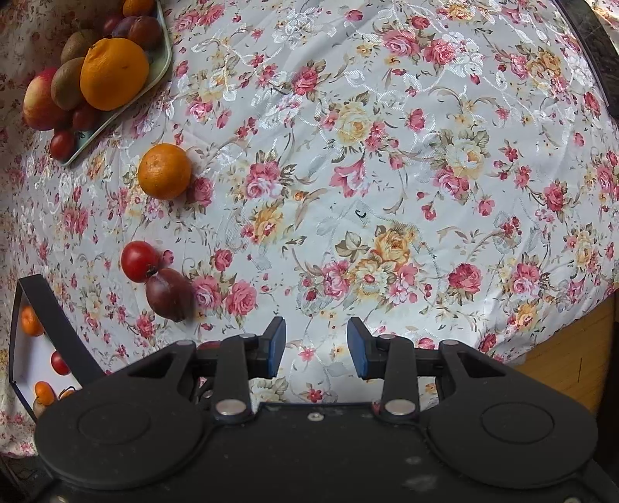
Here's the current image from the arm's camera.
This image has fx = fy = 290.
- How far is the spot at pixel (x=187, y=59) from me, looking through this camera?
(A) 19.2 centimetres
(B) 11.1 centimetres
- A
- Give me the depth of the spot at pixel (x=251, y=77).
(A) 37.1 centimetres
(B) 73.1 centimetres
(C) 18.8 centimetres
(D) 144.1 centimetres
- C
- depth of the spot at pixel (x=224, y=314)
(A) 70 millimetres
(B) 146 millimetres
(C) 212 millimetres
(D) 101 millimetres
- C
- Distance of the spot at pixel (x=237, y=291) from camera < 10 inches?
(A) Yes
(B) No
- A
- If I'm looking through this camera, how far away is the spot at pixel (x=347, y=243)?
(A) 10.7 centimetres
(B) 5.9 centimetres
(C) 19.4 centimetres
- C
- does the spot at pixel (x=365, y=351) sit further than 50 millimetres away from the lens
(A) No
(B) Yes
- B
